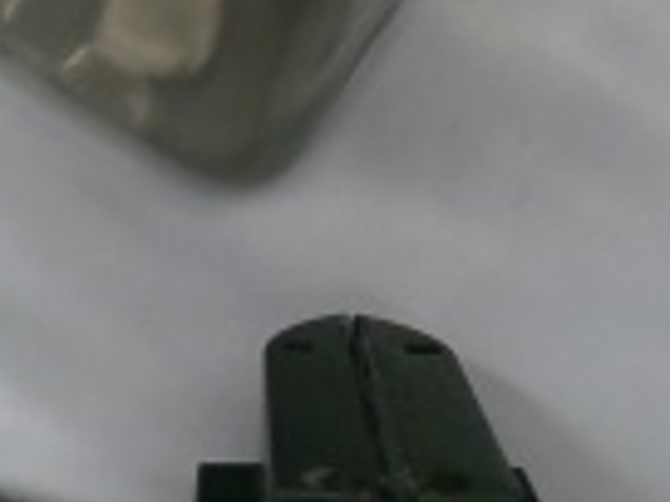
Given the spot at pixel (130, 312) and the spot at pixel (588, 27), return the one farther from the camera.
The spot at pixel (588, 27).
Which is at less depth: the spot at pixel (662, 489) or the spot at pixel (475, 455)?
The spot at pixel (475, 455).
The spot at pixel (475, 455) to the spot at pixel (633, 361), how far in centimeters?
5.0 cm.
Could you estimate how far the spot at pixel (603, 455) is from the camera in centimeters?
11.8 cm.
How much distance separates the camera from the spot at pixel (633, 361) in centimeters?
12.3 cm.
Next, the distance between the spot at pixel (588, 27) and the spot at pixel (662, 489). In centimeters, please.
5.7 cm.
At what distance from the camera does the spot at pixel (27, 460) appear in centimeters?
10.5 cm.
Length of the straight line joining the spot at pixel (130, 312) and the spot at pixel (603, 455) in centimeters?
5.3 cm.
